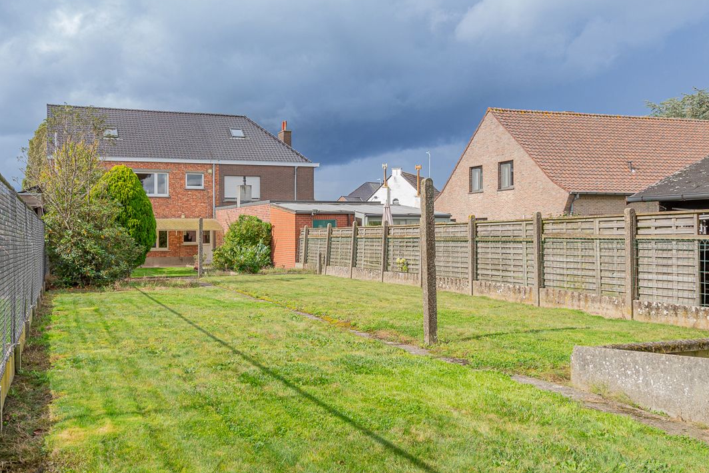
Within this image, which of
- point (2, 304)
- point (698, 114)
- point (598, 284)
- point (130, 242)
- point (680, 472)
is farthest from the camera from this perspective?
point (698, 114)

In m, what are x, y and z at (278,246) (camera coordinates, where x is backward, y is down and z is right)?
(-30.76, 0.43, -3.39)

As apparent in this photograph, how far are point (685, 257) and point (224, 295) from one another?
9855 mm

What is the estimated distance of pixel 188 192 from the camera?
3492cm

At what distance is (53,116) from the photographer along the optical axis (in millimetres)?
21878

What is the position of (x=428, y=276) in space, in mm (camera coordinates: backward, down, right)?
(-10280, 565, 1000)

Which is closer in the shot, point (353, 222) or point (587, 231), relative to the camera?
point (587, 231)

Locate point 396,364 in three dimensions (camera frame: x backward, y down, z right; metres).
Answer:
(-8.52, 1.52, 0.47)

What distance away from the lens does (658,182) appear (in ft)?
71.2

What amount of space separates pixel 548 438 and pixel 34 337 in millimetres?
7694

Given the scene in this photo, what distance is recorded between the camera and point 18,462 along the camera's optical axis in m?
4.59

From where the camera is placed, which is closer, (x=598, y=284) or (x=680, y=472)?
(x=680, y=472)

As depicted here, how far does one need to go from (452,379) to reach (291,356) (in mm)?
2101

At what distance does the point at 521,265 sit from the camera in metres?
17.1

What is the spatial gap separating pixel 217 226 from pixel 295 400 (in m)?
27.5

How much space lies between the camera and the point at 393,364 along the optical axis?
335 inches

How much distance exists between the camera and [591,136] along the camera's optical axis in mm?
28880

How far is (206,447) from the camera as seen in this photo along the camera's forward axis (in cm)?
504

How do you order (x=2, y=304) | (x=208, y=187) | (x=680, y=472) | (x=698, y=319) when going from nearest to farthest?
(x=680, y=472) → (x=2, y=304) → (x=698, y=319) → (x=208, y=187)

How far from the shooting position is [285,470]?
4.64 meters

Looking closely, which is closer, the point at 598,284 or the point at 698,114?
the point at 598,284

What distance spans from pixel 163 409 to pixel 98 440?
0.98 metres

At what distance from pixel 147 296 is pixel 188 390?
1029 centimetres
